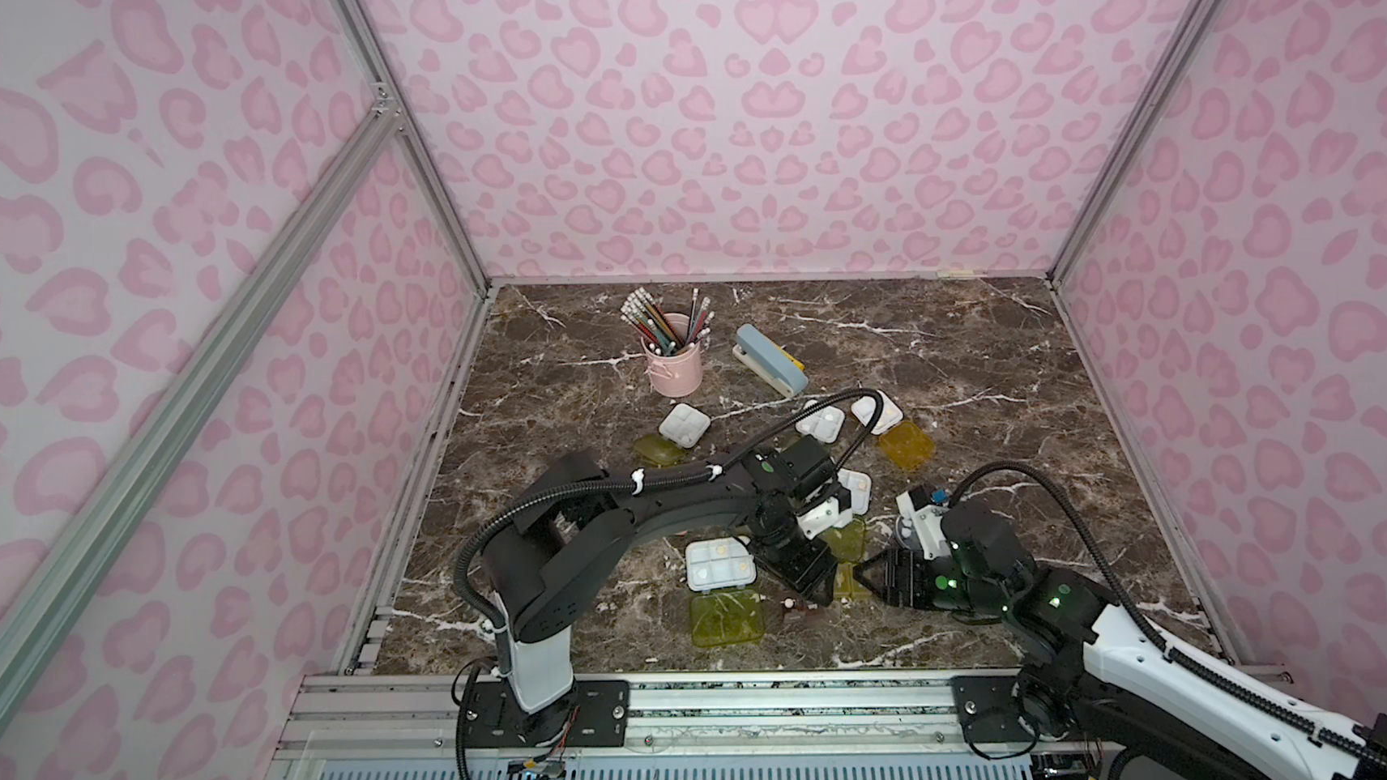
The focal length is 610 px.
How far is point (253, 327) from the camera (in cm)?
66.6
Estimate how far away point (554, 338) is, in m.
1.147
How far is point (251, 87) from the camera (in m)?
0.707
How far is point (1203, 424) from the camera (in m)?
0.914
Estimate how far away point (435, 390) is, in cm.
112.3
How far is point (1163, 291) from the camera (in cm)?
99.1
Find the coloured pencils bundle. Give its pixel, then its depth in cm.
(664, 336), 102.1 cm
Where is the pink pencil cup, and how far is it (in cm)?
(676, 364), 98.8 cm
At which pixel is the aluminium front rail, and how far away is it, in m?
(866, 730), 0.739 m
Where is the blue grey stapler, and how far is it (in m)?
(765, 355), 1.052 m
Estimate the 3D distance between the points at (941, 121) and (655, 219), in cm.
54.0
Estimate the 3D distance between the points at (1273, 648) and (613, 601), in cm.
88.0
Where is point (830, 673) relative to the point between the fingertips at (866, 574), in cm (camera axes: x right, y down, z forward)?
-5.1, 12.0, -2.1
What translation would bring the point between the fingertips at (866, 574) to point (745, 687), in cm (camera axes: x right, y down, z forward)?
-16.1, 13.5, -2.5
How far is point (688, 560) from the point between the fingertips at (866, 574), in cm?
25.0
